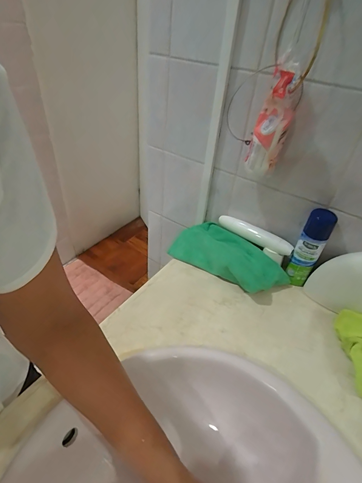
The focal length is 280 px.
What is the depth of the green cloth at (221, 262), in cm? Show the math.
Opposite edges: (179, 234), (288, 284)
Real size ≈ 27.1 cm
Size in pixels = √((288 − 179)² + (284 − 234)²) = 120 px
Distance from the camera = focal length × real size ÷ size in pixels = 280 × 27.1 ÷ 120 = 63.2 cm
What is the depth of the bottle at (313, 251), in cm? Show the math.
Opposite edges: (328, 209), (291, 284)
Real size ≈ 17.2 cm
Size in pixels = √((328 − 291)² + (284 − 209)²) = 84 px
Distance from the camera = focal length × real size ÷ size in pixels = 280 × 17.2 ÷ 84 = 57.3 cm
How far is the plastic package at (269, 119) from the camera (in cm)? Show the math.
Opposite edges: (290, 49), (248, 171)
Real size ≈ 21.8 cm
Size in pixels = √((290 − 248)² + (171 − 49)²) = 129 px
Distance from the camera = focal length × real size ÷ size in pixels = 280 × 21.8 ÷ 129 = 47.3 cm
